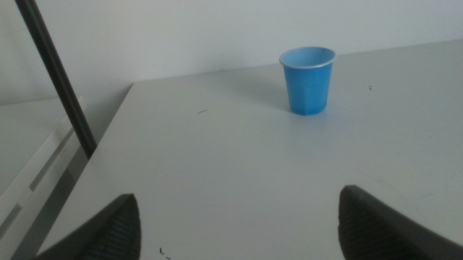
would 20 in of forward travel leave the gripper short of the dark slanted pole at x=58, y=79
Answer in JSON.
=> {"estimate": false}
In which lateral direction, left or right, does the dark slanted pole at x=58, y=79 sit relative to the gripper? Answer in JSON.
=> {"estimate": "left"}
